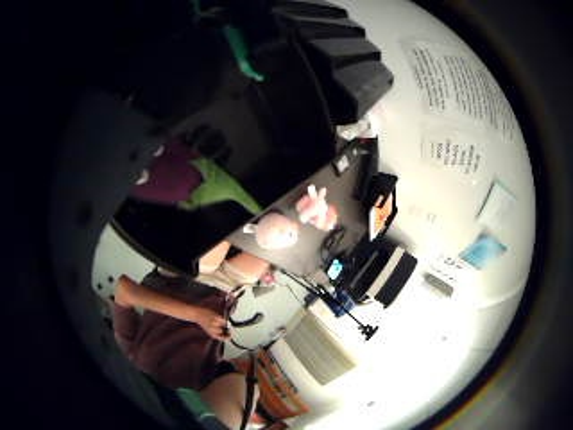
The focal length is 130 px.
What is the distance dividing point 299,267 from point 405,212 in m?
0.746

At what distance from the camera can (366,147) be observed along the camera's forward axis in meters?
0.505

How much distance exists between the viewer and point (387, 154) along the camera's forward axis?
1.713 ft

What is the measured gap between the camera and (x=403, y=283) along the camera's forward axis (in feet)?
2.472

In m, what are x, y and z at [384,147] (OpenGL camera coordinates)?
(0.425, 0.272, -0.507)

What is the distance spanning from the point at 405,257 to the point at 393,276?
0.645 feet

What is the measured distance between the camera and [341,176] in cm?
52.3

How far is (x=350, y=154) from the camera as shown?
485mm

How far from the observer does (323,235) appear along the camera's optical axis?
1.957 ft

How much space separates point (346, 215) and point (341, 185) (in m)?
0.182

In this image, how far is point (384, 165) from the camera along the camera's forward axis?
0.591m

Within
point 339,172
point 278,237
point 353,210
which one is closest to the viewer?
point 278,237

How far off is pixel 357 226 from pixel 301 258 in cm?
40.7

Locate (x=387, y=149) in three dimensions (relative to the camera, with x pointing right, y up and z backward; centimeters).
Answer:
(43.9, 26.2, -49.9)

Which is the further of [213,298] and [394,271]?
[394,271]

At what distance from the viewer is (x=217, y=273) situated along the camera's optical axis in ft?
1.557

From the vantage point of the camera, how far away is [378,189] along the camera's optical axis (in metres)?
0.572

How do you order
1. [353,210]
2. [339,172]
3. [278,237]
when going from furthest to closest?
[353,210] > [339,172] > [278,237]

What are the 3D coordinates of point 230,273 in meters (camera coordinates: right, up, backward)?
(-0.260, -0.282, -0.511)

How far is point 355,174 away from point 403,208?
1.523 ft

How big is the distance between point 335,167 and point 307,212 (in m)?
0.217
